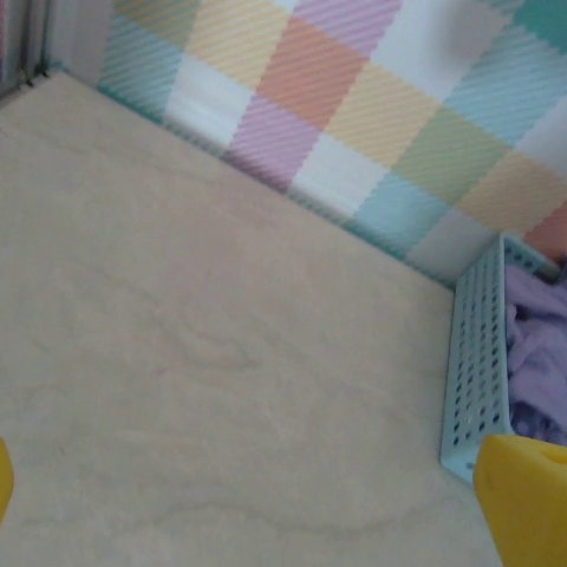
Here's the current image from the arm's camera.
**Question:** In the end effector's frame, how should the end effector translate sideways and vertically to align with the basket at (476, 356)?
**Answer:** 22.5 cm right / 17.9 cm down

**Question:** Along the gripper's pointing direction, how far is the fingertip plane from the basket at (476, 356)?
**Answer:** 29.4 cm

